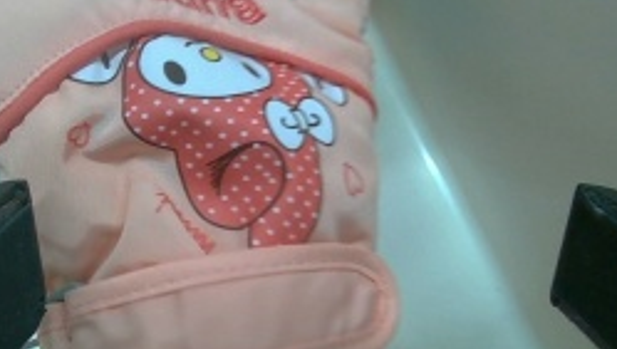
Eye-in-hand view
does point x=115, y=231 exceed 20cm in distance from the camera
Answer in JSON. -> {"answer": false}
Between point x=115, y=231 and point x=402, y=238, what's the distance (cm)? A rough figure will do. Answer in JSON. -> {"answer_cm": 12}
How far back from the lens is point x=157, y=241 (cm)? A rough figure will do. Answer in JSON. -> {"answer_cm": 10}
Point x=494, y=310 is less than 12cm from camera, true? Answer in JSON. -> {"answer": false}
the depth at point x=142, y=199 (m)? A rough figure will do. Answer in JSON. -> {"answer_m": 0.10}
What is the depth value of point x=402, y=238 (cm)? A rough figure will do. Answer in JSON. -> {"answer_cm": 19}
